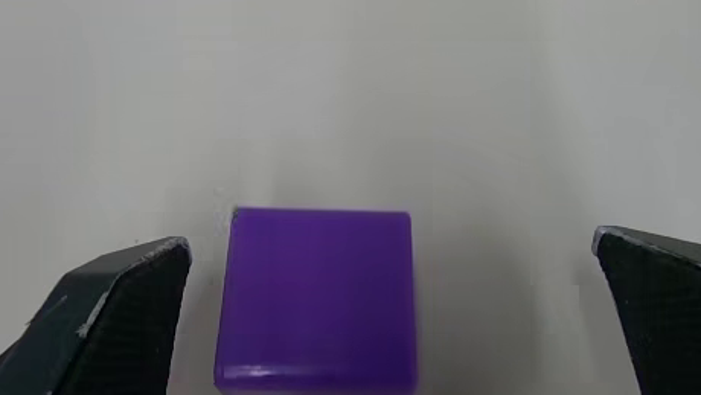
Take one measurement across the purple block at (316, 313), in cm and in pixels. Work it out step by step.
True size ≈ 2.8 cm
Edges: (221, 312), (414, 316)
Size in pixels = sqrt((414 - 221)^2 + (316 - 312)^2) = 193 px
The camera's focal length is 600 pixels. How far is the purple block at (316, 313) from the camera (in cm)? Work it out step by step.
Distance = focal length * true size / size in pixels = 600 * 2.8 / 193 = 8.7 cm
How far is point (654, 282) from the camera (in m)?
0.08
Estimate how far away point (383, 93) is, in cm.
14.4
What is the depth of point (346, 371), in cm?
8.4
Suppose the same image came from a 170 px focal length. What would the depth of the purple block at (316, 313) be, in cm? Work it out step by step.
Distance = focal length * true size / size in pixels = 170 * 2.8 / 193 = 2.5 cm
